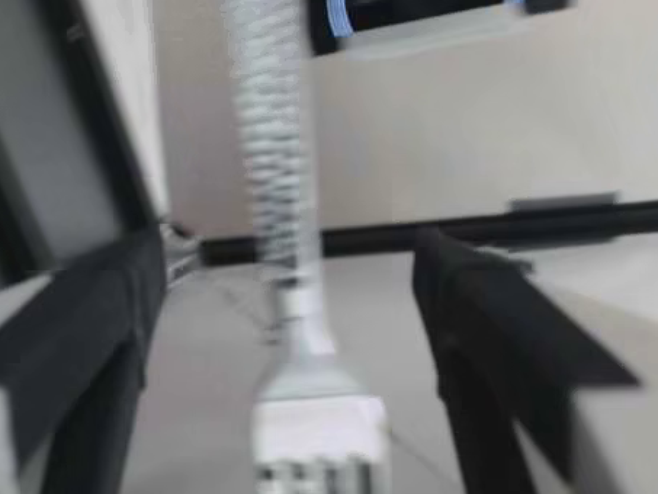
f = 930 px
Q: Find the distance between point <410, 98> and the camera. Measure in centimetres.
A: Roughly 79.9 centimetres.
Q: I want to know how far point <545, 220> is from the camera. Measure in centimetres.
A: Point <545, 220> sits about 77.1 centimetres away.
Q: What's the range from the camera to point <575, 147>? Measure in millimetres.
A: 776 millimetres from the camera.
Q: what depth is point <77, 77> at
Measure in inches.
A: About 28.1 inches.
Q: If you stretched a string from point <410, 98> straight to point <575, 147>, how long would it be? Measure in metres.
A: Around 0.144 metres.
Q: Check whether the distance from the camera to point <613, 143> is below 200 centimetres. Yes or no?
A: yes
